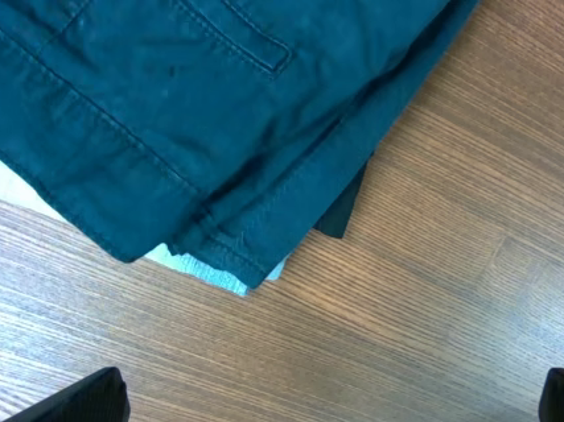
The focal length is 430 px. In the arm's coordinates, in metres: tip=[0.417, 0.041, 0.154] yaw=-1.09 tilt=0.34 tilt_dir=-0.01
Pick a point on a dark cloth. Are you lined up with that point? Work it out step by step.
Dark cloth: pixel (188, 116)
Going straight down, the gripper lands at: (291, 250)
Gap right in the picture ≈ -0.043 m
Gap up in the picture ≈ 0.067 m
Picture right, in the arm's axes = (cos(yaw), sin(yaw)) = (cos(-1.09), sin(-1.09)) = (0.462, -0.887)
Picture up, in the arm's axes = (-sin(yaw), cos(yaw)) = (0.887, 0.462)
Move = gap right × picture right + gap up × picture up = -0.043 × (0.462, -0.887) + 0.067 × (0.887, 0.462) = (0.040, 0.069) m
Target = tip + move = (0.417, 0.041) + (0.040, 0.069) = (0.457, 0.110) m
Distance to move = √(0.040² + 0.069²) = 0.080 m
Lined up (within 0.02 m)? 0.080 ≥ 0.02, so no
